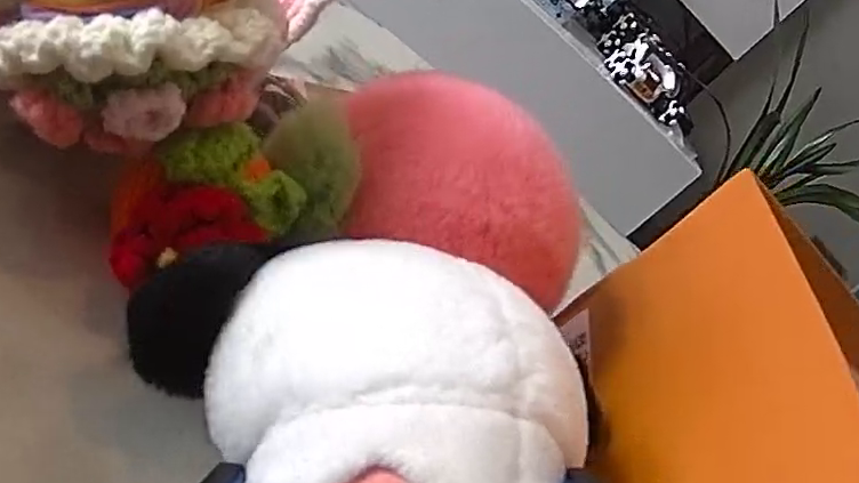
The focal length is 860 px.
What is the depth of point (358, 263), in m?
0.142
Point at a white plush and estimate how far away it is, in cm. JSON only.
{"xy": [361, 356], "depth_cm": 12.9}
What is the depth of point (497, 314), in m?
0.139
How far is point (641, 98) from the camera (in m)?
1.567
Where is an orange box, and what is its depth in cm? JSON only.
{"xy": [761, 408], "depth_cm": 16.6}
